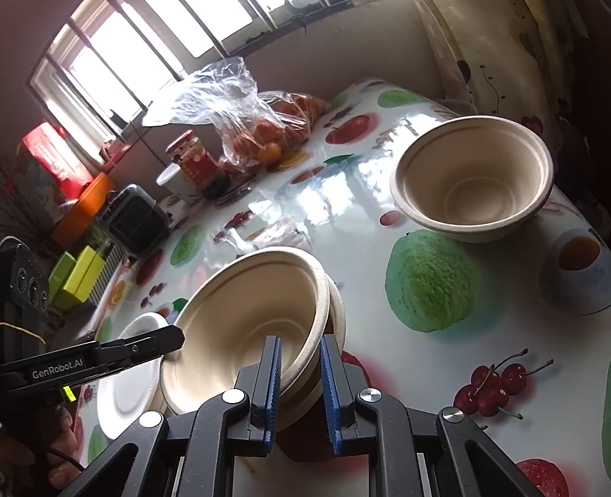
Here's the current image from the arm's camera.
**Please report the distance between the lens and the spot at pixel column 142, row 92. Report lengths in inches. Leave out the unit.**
22.9

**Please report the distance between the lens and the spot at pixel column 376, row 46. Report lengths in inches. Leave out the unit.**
20.2

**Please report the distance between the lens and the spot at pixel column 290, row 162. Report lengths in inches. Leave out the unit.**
17.0

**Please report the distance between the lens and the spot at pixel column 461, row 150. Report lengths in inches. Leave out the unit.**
7.9

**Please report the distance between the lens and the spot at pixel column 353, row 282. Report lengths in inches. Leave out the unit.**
8.6

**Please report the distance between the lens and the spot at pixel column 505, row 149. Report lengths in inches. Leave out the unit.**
6.6

